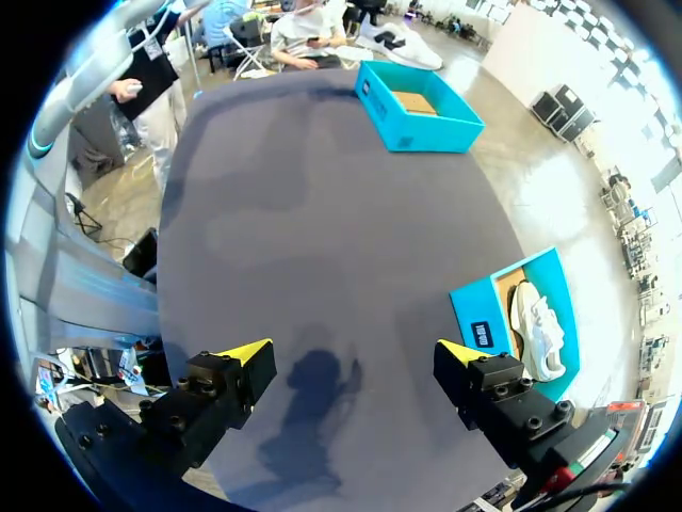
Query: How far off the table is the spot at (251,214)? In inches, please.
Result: 0.0 in.
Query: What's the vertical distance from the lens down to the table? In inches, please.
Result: 16.9 in.
